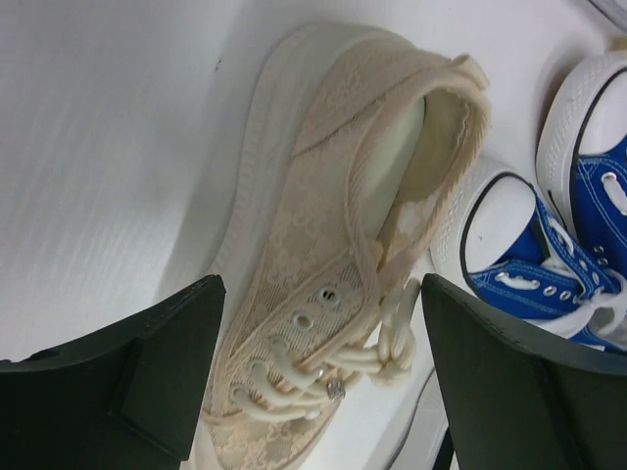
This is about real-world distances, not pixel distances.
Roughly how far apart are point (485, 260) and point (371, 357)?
132mm

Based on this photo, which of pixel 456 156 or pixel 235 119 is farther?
pixel 235 119

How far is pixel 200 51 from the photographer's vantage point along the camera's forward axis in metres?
0.161

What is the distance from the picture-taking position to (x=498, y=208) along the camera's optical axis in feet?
0.768

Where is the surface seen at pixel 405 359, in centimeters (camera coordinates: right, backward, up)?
(3.6, -16.1, -5.2)

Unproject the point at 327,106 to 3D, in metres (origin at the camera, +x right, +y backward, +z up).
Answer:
(0.003, -0.139, 0.047)

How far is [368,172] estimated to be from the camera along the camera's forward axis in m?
0.133

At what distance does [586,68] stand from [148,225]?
30.0 centimetres

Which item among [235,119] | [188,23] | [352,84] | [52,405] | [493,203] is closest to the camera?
[52,405]

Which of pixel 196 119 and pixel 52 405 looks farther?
pixel 196 119

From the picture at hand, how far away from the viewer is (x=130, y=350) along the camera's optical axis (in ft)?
0.262

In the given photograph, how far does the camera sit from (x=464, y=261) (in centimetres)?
24.8

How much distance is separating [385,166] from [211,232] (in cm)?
9.3

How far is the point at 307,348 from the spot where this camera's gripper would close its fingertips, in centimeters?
2.6

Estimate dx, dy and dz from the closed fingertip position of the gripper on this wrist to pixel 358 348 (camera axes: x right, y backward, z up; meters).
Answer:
(0.015, -0.006, -0.027)

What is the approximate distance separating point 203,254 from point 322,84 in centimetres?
10.2

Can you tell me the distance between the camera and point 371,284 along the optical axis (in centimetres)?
14.3

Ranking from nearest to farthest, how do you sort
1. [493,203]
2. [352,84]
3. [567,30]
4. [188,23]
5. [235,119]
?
[352,84]
[188,23]
[235,119]
[493,203]
[567,30]

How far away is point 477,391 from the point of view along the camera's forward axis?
0.311ft

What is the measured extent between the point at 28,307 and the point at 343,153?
0.148 m

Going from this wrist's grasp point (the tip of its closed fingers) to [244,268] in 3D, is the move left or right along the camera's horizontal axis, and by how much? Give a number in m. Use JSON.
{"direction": "left", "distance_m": 0.033}

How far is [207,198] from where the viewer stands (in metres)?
0.184

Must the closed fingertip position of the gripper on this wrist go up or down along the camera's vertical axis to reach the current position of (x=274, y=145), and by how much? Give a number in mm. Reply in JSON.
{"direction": "up", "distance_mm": 56}

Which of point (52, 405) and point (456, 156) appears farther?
point (456, 156)

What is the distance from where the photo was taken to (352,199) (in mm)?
132

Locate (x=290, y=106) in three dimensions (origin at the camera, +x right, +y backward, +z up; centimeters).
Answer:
(-1.1, -15.1, 5.1)

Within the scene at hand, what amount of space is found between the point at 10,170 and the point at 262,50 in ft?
0.370
